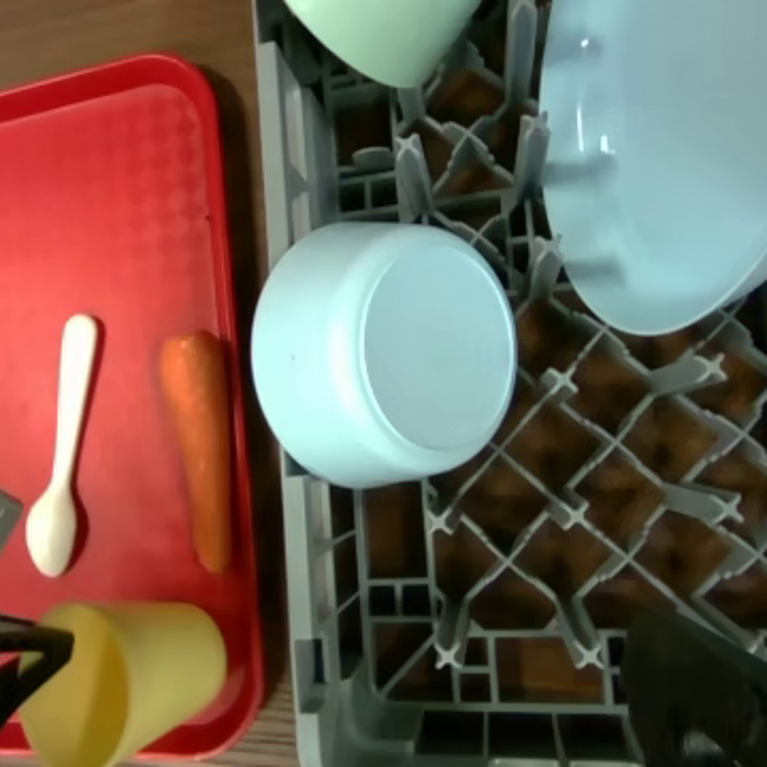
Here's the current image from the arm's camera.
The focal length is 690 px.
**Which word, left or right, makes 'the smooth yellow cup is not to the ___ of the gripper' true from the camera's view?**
right

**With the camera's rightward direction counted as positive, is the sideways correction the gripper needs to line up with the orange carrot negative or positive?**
negative

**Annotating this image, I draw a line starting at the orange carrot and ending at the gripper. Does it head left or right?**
right

